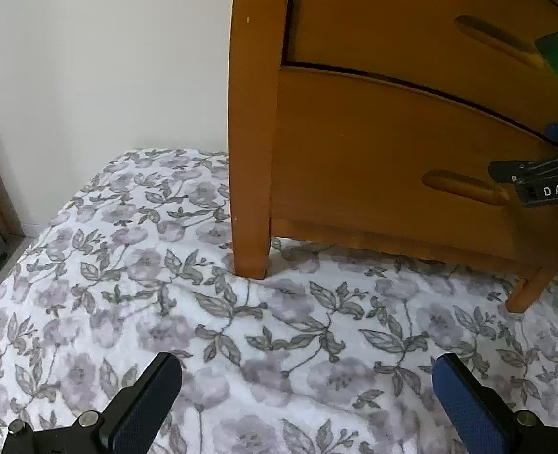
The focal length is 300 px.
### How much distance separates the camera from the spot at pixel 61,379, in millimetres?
250 mm

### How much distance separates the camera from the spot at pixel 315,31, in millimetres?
210 mm

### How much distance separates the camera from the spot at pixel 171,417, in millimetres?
240 mm

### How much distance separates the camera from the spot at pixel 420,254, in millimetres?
324 mm

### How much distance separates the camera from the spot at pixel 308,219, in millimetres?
306 mm

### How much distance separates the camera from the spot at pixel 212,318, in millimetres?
337 mm

